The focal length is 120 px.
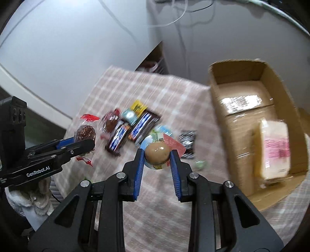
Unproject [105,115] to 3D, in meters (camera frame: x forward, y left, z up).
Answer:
(0.244, 0.110, 0.015)

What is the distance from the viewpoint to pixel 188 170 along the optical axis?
8.7 cm

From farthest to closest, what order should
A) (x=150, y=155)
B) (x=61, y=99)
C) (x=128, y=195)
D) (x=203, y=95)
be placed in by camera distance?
(x=61, y=99)
(x=203, y=95)
(x=150, y=155)
(x=128, y=195)

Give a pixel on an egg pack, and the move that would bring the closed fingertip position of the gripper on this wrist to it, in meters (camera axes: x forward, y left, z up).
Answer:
(157,152), offset (-0.014, 0.000, 0.007)

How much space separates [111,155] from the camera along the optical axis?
24.2 cm

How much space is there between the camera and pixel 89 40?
279 millimetres

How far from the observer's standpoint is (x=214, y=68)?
19.9cm

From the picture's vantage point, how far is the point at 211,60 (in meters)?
0.55

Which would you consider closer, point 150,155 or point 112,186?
point 112,186

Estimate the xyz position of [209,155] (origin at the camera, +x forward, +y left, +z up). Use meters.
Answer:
(0.191, -0.095, -0.058)

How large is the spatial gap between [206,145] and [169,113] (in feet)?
0.32

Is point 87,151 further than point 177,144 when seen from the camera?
Yes

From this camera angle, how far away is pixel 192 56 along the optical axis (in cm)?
59.9

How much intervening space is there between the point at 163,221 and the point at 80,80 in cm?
44.8

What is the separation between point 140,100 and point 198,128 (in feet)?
0.49

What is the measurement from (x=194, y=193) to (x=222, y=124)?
16.8 centimetres

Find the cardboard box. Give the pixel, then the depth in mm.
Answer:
[240, 81], 223 mm

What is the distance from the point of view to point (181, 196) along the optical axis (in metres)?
0.06

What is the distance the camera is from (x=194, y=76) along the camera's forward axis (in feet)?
2.47
